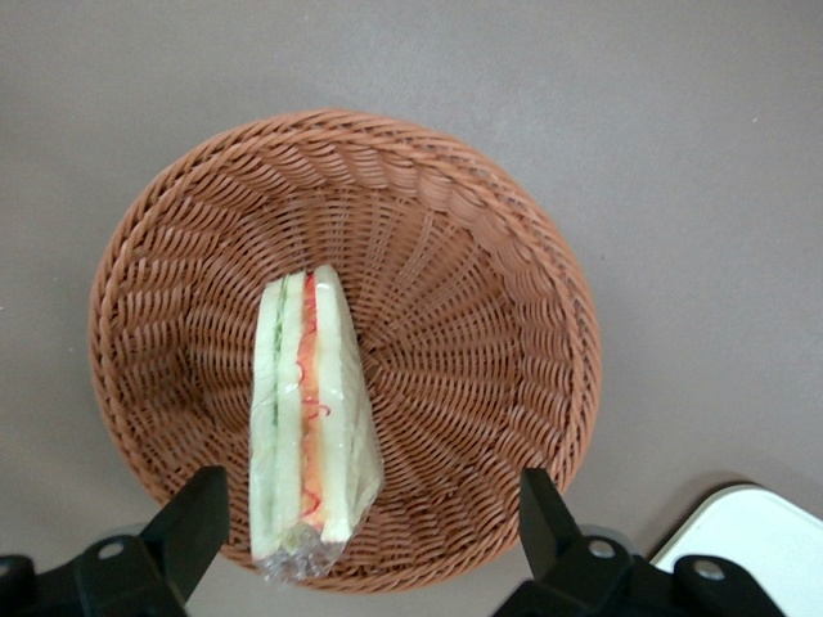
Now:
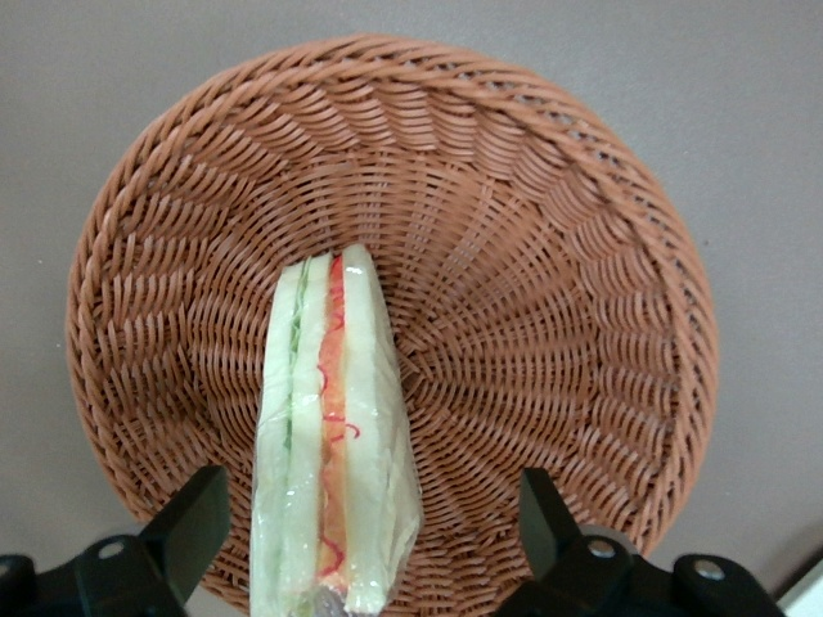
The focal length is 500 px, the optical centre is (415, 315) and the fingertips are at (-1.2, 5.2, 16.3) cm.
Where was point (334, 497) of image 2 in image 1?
[312, 459]
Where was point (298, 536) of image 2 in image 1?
[286, 488]
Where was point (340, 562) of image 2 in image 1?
[317, 505]
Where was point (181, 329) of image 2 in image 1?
[181, 334]
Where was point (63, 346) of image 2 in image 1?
[81, 350]
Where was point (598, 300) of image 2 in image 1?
[518, 304]
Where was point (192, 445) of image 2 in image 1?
[191, 430]
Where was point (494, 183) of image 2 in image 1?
[434, 213]
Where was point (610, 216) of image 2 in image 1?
[518, 243]
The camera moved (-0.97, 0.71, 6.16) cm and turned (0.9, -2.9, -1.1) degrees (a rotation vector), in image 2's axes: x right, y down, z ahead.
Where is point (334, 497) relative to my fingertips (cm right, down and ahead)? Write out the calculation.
Match in image 1: (312, 459)
Lens distortion: small
Corrected for the turn = (312, 459) rotated by (-0.9, 2.9, 1.1) degrees = (335, 464)
Disparity in y = 464 - 497 = -33 px
Pixels from centre = 464 - 315 = 149 px
Depth = (focal length · move down - pixels from centre · move ahead) / disparity = (500 · 0.71 - 149 · 6.16) / (-33) = (355 - 917.84) / (-33) = -562.84 / (-33) = 17.1 cm
Right of the camera = (x - centre x) · depth / focal length = (334 - 415) · 17.1 / 500 = -2.8 cm
Down from the camera = (y - centre y) · depth / focal length = (497 - 315) · 17.1 / 500 = 6.2 cm
Offset = (right, down, depth) - fingertips = (-2.8, 6.2, 17.1) - (-1.2, 5.2, 16.3) = (-1.6, 1.0, 0.8) cm
Is that point where the fingertips would close? maybe
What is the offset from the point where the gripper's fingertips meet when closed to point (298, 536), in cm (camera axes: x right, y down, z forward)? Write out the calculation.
Match in image 1: (286, 488)
Lens distortion: small
Corrected for the turn = (286, 488) rotated by (-0.9, 2.9, 1.1) degrees = (309, 492)
Disparity in y = 492 - 536 = -44 px
Pixels from centre = 492 - 315 = 177 px
Depth = (focal length · move down - pixels from centre · move ahead) / disparity = (500 · 0.71 - 177 · 6.16) / (-44) = (355 - 1090.32) / (-44) = -735.32 / (-44) = 16.7 cm
Right of the camera = (x - centre x) · depth / focal length = (298 - 415) · 16.7 / 500 = -3.9 cm
Down from the camera = (y - centre y) · depth / focal length = (536 - 315) · 16.7 / 500 = 7.4 cm
Offset = (right, down, depth) - fingertips = (-3.9, 7.4, 16.7) - (-1.2, 5.2, 16.3) = (-2.7, 2.2, 0.4) cm
Is that point where the fingertips would close? no
